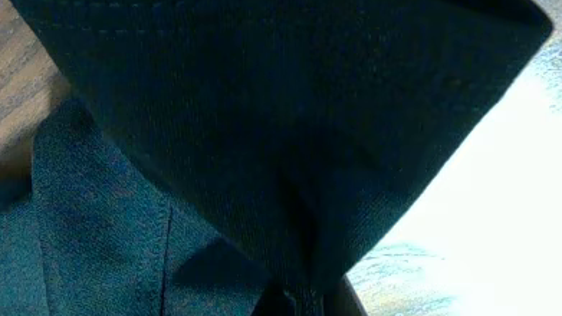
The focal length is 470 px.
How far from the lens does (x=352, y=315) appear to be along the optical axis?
71 mm

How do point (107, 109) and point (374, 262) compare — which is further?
point (374, 262)

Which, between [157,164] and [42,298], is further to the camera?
[42,298]

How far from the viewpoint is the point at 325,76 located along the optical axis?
8.8 centimetres

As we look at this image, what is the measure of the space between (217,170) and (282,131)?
1.6 cm

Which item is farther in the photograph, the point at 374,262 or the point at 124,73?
the point at 374,262

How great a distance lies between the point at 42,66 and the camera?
93 mm

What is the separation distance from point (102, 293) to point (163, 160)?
0.171 ft

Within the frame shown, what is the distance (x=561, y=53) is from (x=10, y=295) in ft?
0.486

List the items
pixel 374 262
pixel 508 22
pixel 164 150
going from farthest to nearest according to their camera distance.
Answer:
pixel 374 262 → pixel 164 150 → pixel 508 22

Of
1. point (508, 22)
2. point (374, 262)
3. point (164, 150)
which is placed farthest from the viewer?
point (374, 262)

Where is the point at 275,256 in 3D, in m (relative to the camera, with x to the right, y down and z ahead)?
(-0.001, 0.019, 0.091)

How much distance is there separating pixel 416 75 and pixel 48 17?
6.7 cm

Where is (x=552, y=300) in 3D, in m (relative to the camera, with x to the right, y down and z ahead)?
(0.072, 0.038, 0.123)

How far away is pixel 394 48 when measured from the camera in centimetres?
8.1

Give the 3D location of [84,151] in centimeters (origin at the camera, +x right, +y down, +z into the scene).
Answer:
(-4.3, -0.2, 10.4)

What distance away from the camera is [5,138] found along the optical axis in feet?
0.344

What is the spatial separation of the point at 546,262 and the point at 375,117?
0.208ft

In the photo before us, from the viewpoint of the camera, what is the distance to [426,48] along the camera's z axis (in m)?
0.080

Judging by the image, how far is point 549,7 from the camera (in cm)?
7.6

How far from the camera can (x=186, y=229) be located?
0.384 feet

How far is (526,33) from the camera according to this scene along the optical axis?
0.077 metres

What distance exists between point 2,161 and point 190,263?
5.0 cm
